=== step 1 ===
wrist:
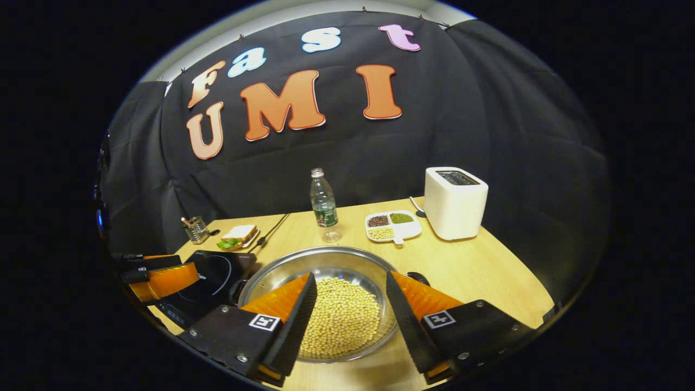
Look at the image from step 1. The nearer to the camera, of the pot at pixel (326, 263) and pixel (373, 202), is the pot at pixel (326, 263).
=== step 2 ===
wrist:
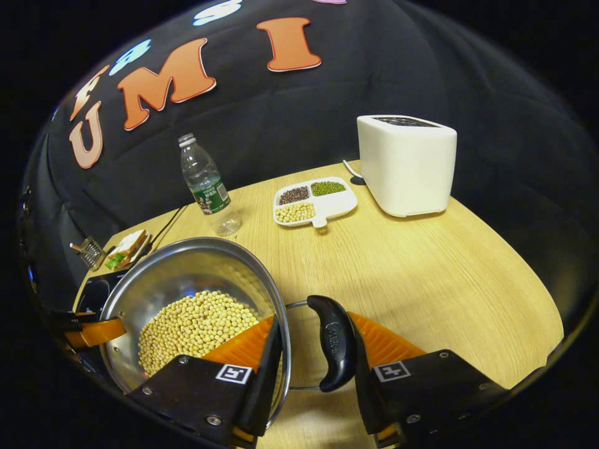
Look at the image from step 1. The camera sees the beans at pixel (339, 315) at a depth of twenty-three centimetres.
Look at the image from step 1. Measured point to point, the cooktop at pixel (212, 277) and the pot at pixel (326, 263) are twenty-nine centimetres apart.
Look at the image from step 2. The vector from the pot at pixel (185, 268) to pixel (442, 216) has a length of thirty-nine centimetres.
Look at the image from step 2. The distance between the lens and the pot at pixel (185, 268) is twenty-three centimetres.
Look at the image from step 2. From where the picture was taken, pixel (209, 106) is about forty-five centimetres away.
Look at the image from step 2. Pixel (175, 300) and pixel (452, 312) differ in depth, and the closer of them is pixel (452, 312).
